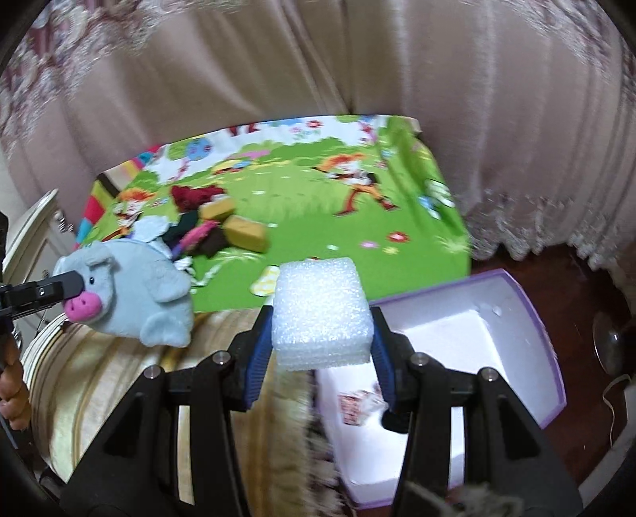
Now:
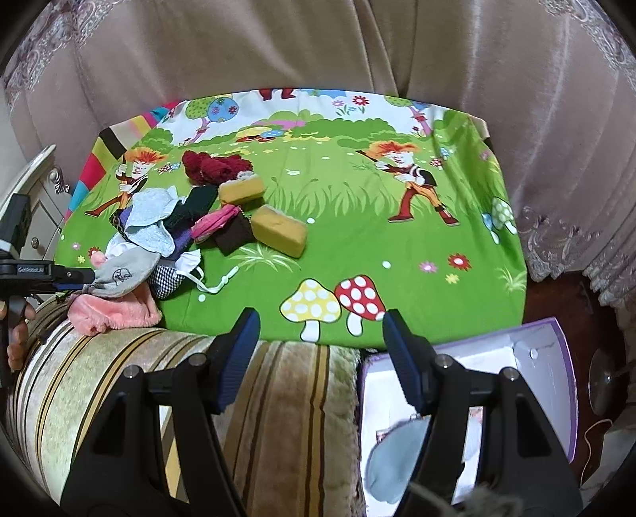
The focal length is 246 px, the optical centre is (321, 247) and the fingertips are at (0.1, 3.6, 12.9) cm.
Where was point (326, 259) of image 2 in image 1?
[286, 250]
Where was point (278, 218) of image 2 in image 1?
[245, 223]
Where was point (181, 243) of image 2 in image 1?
[176, 251]
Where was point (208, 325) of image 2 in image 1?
[199, 310]
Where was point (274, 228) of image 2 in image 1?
[242, 230]
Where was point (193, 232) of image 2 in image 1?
[184, 242]
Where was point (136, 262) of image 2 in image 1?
[141, 269]
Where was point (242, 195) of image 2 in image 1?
[218, 212]
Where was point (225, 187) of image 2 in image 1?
[204, 208]
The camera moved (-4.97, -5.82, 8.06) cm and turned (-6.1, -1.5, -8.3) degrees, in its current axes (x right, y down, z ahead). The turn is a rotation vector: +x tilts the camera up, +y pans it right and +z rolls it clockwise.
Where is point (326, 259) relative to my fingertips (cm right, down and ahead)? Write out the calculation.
Match in image 1: (286, 250)
Lens distortion: small
Corrected for the turn = (286, 250) rotated by (6.1, 1.5, 8.3) degrees = (294, 219)
Parallax in y = 219 - 259 = -40 px
Pixels from centre = 219 - 247 = -28 px
Depth = (focal length * move down - pixels from centre * move ahead) / parallax = (246 * (-5.82) - (-28) * 8.06) / (-40) = (-1431.72 - (-225.68)) / (-40) = -1206.04 / (-40) = 30.2 cm
Right of the camera = (x - centre x) * depth / focal length = (326 - 321) * 30.2 / 246 = 0.6 cm
Down from the camera = (y - centre y) * depth / focal length = (259 - 247) * 30.2 / 246 = 1.5 cm
Offset = (right, down, depth) - fingertips = (0.6, 1.5, 30.2) - (0.1, 3.6, 12.9) = (0.5, -2.1, 17.3) cm
Between the fingers? no
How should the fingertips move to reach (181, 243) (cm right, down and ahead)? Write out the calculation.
Match in image 1: (176, 251)
Lens distortion: significant, but it mostly cancels in the depth
Corrected for the turn = (176, 251) rotated by (6.1, 1.5, 8.3) degrees = (186, 205)
Parallax in y = 205 - 243 = -38 px
Pixels from centre = 205 - 247 = -42 px
Depth = (focal length * move down - pixels from centre * move ahead) / parallax = (246 * (-5.82) - (-42) * 8.06) / (-38) = (-1431.72 - (-338.52)) / (-38) = -1093.2 / (-38) = 28.8 cm
Right of the camera ~ -18.7 cm
Down from the camera ~ -0.5 cm
Offset = (right, down, depth) - fingertips = (-18.7, -0.5, 28.8) - (0.1, 3.6, 12.9) = (-18.8, -4.1, 15.9) cm
Between the fingers? no
